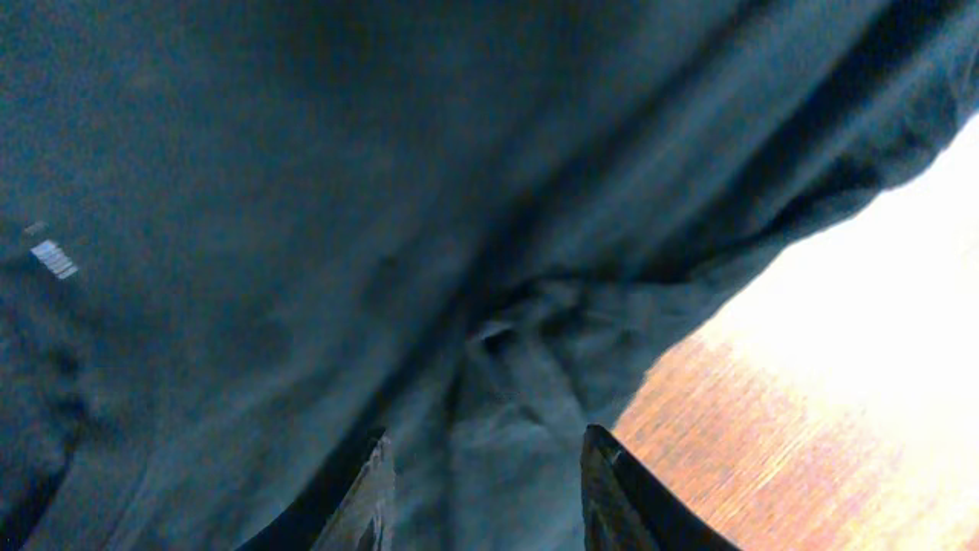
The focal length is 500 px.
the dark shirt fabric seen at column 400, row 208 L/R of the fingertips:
left
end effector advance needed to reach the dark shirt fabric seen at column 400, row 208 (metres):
0.07
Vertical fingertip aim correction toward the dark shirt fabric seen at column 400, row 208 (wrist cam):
up
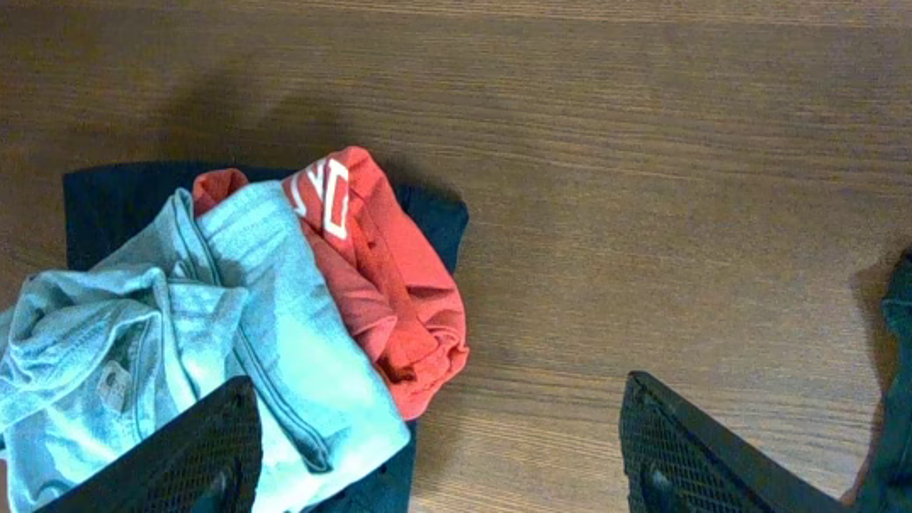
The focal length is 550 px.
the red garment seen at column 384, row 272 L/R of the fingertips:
left
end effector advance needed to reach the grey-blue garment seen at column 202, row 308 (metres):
0.15
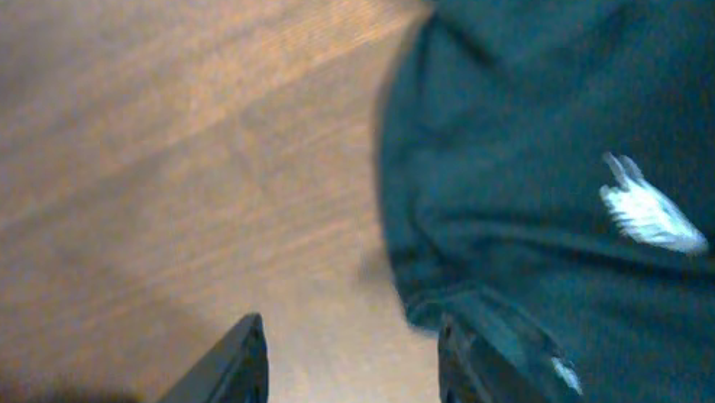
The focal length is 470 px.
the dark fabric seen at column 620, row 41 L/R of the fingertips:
right
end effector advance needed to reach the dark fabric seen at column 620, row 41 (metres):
0.15
